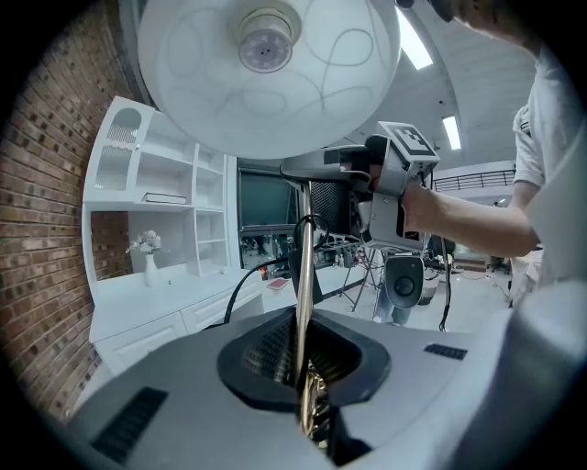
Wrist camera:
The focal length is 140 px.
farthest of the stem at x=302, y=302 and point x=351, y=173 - Point x=351, y=173.
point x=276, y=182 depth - 79 in.
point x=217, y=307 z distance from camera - 24 in.
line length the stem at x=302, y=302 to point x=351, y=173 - 5 in.
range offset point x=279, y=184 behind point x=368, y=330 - 77 in.
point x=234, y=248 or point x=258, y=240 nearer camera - Point x=234, y=248.
